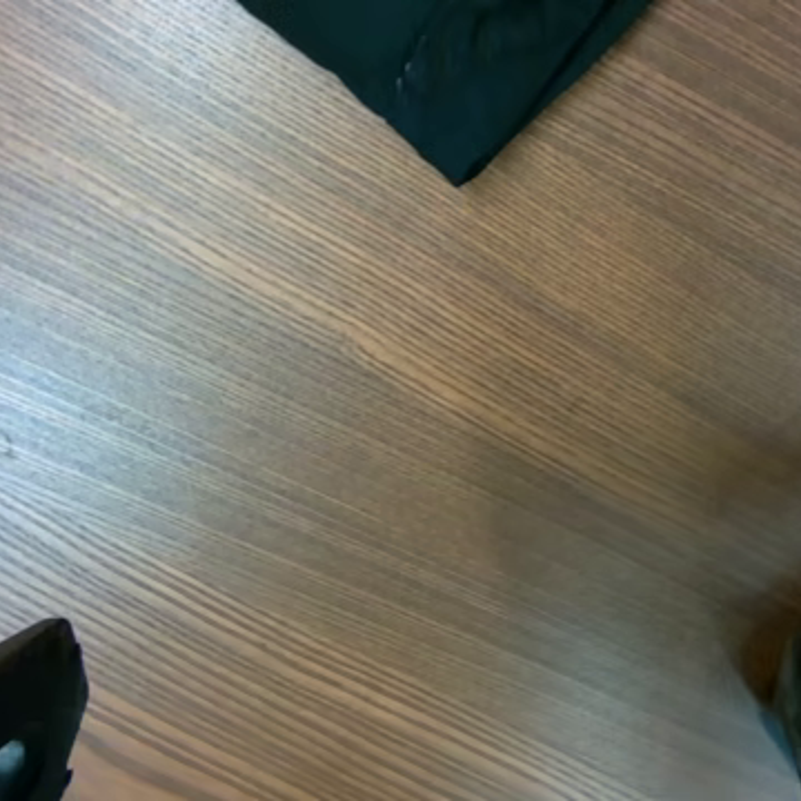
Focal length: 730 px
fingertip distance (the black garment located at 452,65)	6.7 in.
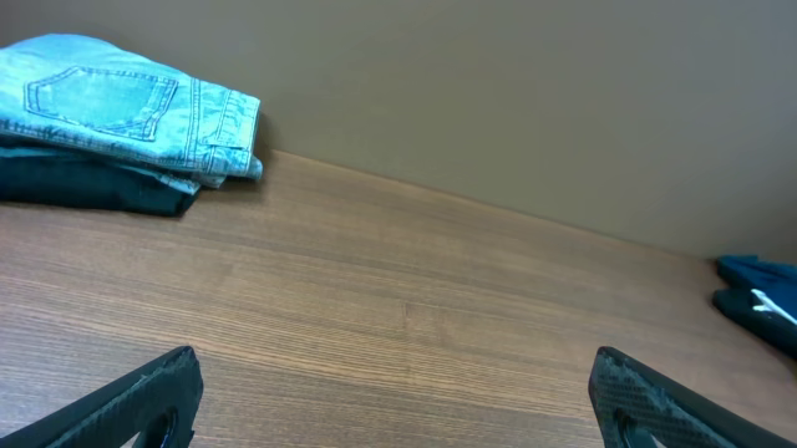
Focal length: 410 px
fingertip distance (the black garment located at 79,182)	15.7 in.
